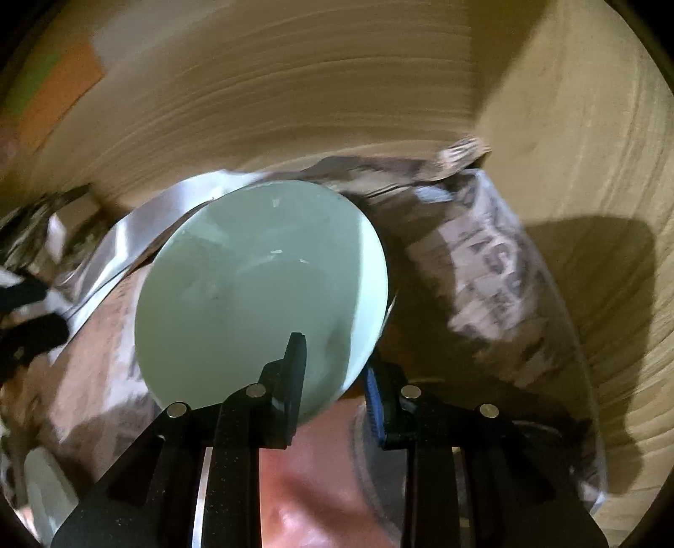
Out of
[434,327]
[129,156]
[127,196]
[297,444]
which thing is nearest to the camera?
[297,444]

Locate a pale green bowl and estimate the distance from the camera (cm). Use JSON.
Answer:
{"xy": [261, 291], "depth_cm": 17.9}

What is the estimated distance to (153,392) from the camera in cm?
10.1

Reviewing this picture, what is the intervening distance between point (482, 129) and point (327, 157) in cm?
14.7

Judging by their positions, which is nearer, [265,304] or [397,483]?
[397,483]

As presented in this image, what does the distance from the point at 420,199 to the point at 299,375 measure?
209 millimetres

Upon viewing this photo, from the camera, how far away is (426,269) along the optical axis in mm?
189

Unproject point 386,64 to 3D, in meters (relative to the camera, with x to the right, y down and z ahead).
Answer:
(0.046, -0.175, 0.154)

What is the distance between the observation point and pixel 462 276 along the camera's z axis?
0.591 ft

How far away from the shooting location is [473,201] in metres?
0.200

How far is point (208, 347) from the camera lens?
0.495ft

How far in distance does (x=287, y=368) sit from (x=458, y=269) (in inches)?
6.05

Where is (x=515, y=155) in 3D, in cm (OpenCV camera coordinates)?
(12.0, -8.0, 12.2)

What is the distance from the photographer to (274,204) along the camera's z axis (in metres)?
0.170

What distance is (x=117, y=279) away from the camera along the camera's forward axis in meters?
0.232

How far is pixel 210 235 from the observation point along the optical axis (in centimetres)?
17.3

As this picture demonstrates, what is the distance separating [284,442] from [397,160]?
24.6cm
